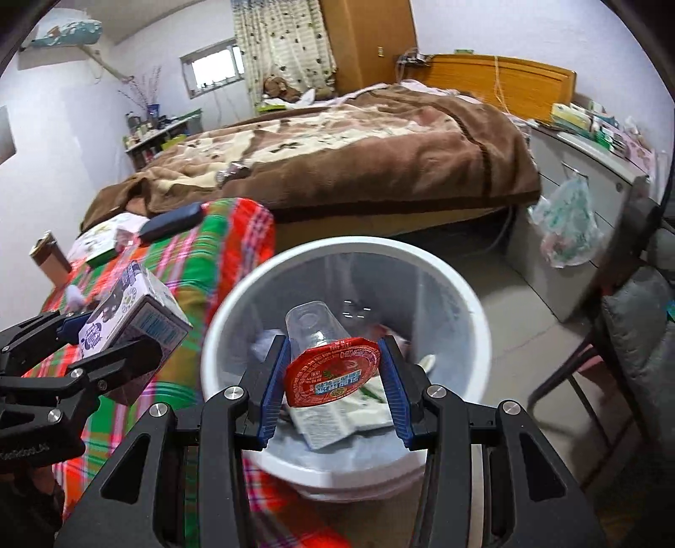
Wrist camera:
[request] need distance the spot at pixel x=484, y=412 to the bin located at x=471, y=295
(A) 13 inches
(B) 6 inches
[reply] B
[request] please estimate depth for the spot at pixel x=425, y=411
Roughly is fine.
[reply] 3 inches.
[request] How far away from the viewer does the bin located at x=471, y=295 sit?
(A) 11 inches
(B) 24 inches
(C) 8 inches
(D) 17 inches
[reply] C
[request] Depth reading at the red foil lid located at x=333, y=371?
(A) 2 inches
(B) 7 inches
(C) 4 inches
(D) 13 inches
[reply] C
